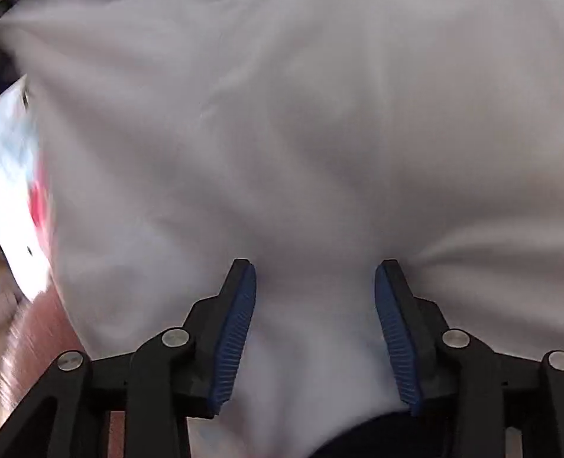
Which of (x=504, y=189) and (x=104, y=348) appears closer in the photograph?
(x=504, y=189)

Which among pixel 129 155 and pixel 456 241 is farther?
pixel 129 155

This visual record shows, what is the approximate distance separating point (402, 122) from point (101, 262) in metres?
0.140

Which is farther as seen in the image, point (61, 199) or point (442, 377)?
point (61, 199)

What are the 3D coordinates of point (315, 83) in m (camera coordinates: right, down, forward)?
(0.013, -0.056, 0.133)

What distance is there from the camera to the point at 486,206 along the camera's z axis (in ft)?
0.342

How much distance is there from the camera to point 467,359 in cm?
6.8

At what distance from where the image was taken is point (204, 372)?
0.076 metres

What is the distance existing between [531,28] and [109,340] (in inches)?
8.61

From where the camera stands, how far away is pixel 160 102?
0.160 m

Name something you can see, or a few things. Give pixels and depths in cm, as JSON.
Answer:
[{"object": "shirt", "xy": [402, 88], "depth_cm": 11.7}]

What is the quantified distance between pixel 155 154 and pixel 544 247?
0.521ft

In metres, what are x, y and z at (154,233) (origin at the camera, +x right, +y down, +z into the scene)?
(-0.055, 0.003, 0.152)

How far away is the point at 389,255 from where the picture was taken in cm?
12.2

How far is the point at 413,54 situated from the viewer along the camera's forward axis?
0.116 metres

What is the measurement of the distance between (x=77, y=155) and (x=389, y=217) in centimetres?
15.9

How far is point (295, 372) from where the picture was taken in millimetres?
124

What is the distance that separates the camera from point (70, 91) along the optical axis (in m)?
0.174
